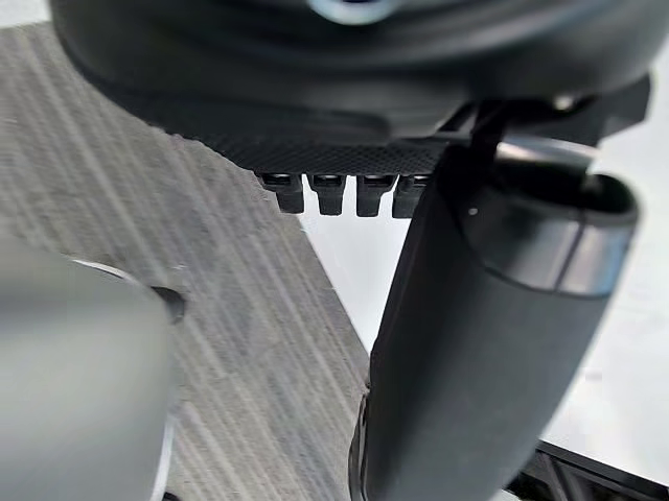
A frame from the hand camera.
Guess how far point (134, 211) is from the lens. Measure in m. Tell me briefly.
Answer: Maybe 0.535 metres.
How far away from the viewer does point (121, 170) sit? Measure in m. Tell me briefly.
Answer: About 0.532 metres.
Which of point (400, 372) and point (244, 219) is the camera farther from? Tell me briefly.
Answer: Point (244, 219), it's more distant.
When you look at this picture and think about how far things are from the camera, which would you say is nearer, point (365, 454) or point (428, 300)? Tell me briefly.
Answer: It's point (428, 300).
